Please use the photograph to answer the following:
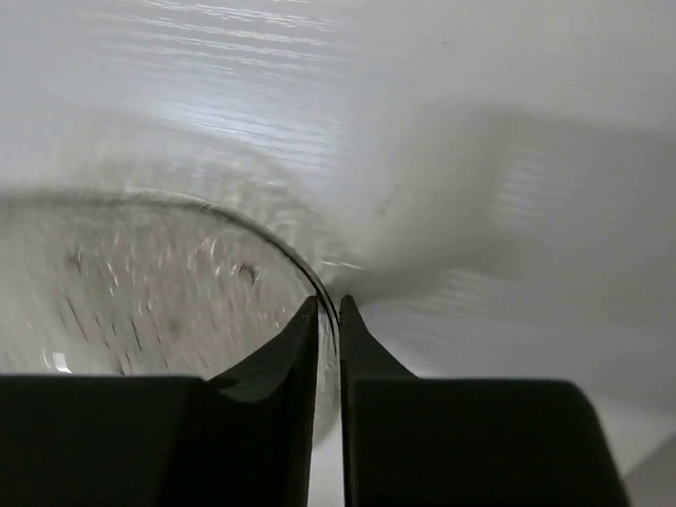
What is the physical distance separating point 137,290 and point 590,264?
14.9cm

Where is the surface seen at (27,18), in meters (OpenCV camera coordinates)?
(-0.087, -0.063, 0.112)

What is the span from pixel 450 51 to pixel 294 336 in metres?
0.08

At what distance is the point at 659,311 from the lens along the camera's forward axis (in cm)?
12.2

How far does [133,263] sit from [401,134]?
0.10 meters

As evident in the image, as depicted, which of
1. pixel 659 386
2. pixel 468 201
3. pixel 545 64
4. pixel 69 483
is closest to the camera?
pixel 69 483

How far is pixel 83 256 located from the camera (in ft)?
0.48

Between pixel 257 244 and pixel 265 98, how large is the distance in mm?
48

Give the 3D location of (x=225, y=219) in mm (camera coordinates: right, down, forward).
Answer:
(-39, -10, 134)

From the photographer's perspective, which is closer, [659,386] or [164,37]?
[164,37]

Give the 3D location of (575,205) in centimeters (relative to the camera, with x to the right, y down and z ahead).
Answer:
(6.0, -1.2, 10.9)

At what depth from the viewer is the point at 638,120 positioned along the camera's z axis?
3.68 inches

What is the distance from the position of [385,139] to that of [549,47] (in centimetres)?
4.2

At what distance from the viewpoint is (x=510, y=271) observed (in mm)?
126

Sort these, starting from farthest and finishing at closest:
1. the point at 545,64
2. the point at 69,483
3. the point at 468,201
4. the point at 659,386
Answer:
the point at 659,386 → the point at 468,201 → the point at 545,64 → the point at 69,483

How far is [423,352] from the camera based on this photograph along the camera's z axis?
15.6cm

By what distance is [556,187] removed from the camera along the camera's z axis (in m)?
0.11

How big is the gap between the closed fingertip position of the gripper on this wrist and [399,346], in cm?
3.2

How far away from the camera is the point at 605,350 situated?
5.33 inches

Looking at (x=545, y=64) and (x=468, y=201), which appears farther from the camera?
(x=468, y=201)

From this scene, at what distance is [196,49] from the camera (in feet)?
0.35

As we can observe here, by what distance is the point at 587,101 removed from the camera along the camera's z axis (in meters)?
0.09

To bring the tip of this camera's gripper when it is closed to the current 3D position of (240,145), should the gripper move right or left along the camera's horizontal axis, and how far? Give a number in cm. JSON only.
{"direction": "left", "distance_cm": 2.5}

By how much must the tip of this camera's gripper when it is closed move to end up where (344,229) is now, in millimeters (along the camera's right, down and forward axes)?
(5, -26, -20)

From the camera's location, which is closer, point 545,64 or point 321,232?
point 545,64

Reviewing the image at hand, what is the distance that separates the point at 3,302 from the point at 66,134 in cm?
7.5

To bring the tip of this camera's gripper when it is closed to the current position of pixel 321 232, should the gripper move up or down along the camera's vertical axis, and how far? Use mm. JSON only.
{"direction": "up", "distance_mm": 25}
